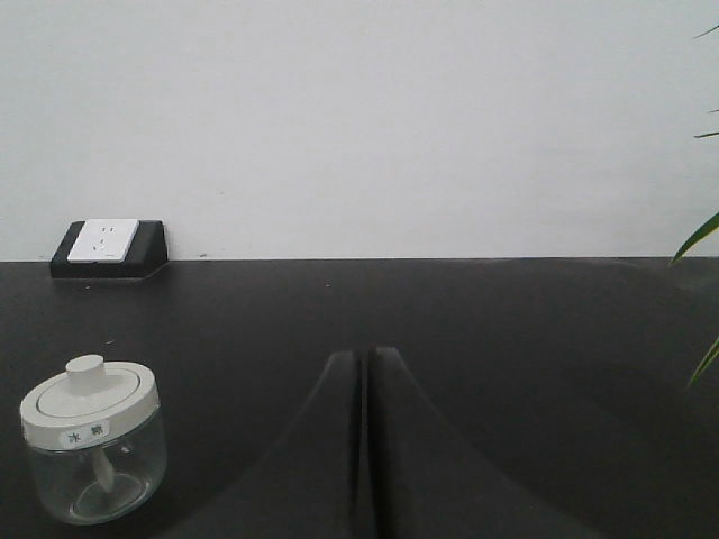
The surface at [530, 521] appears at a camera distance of 6.1 cm.
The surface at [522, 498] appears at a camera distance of 6.7 cm.
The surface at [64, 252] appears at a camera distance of 85.8 cm.
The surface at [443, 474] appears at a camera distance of 7.2 cm.
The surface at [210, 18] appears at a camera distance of 81.5 cm.
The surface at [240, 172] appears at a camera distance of 88.1 cm.
